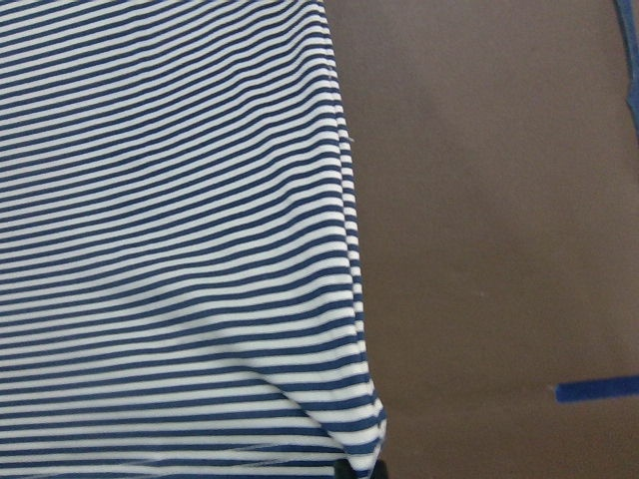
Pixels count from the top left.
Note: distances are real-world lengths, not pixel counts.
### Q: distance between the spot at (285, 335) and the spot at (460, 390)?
The distance is about 107 mm.

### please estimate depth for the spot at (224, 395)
It's roughly 198 mm from the lens.

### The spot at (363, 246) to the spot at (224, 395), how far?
Somewhere around 103 mm.

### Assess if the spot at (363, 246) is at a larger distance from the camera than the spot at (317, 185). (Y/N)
Y

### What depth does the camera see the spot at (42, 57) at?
271 mm from the camera.

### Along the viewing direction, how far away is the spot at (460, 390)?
242 mm from the camera.

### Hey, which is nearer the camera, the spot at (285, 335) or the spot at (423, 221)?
The spot at (285, 335), it seems.

